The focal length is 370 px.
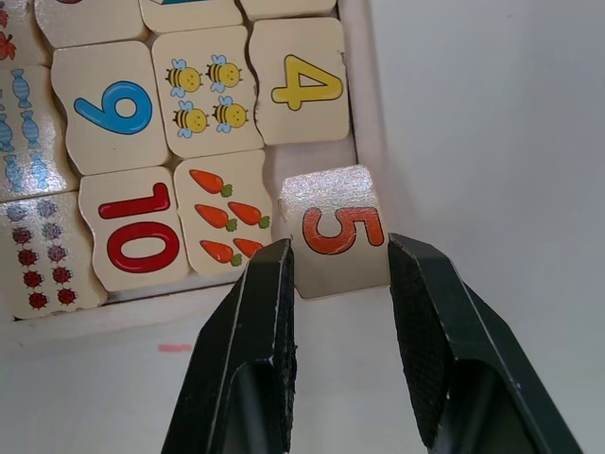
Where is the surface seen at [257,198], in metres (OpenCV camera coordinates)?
(-0.014, -0.008, 0.113)

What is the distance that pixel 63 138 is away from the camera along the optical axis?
0.105 metres

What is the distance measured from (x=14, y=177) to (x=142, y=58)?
50 mm

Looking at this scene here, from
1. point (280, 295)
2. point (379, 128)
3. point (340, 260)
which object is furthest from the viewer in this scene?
point (379, 128)

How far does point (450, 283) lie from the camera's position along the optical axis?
72 mm

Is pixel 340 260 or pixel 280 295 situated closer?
pixel 280 295

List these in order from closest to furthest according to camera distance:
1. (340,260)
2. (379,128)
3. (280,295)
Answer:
(280,295) → (340,260) → (379,128)

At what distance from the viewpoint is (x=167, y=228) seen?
0.111 metres

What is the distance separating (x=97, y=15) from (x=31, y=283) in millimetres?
80

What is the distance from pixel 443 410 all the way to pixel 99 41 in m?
0.123

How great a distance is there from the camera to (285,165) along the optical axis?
0.113 metres

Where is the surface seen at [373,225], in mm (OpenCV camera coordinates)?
(18, 0, 97)

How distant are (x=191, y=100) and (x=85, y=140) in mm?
33

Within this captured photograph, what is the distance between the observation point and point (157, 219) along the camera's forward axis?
0.363ft

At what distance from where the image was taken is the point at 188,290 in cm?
11.8

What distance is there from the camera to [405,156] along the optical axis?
0.391ft

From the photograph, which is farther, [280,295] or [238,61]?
[238,61]

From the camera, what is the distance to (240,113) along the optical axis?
0.356ft

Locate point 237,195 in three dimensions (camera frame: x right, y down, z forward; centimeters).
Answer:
(-2.0, -0.9, 11.2)

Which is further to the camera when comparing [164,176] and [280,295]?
[164,176]

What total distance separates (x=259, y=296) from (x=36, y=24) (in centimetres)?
9.9

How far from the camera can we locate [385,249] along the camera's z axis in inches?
3.78
